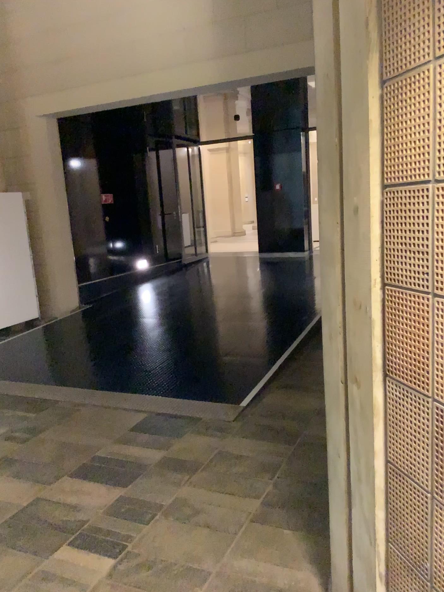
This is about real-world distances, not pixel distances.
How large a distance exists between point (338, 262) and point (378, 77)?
0.53 metres

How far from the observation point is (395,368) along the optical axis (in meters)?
1.33

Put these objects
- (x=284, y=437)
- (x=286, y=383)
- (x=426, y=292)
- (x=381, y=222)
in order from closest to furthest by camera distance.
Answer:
(x=426, y=292), (x=381, y=222), (x=284, y=437), (x=286, y=383)

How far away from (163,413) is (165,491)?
44.2 inches

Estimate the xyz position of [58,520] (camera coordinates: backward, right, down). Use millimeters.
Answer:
(-2613, -840, 1157)

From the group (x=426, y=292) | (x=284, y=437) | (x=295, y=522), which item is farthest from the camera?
(x=284, y=437)

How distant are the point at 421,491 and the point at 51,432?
3031 millimetres

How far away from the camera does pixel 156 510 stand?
2.64m

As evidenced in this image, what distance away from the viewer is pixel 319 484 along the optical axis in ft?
9.11

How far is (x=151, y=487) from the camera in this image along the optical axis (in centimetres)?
286

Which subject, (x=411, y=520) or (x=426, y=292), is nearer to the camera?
(x=426, y=292)

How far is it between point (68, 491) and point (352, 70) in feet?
8.56

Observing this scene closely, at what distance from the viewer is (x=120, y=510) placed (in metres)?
2.66

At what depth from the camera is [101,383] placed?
4.97 m

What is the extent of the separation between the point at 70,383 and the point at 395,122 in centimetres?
434

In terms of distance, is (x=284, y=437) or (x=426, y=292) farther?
(x=284, y=437)

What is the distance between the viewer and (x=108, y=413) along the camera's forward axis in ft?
13.0

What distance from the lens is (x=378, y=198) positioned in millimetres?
1307

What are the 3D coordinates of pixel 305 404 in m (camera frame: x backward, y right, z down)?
(-3.93, 0.65, 0.84)

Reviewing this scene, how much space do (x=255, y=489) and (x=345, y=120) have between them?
82.1 inches

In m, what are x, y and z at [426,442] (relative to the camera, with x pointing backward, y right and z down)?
(-1.23, 0.50, 0.36)

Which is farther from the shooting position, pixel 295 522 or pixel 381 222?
pixel 295 522

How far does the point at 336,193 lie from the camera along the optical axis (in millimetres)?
1504
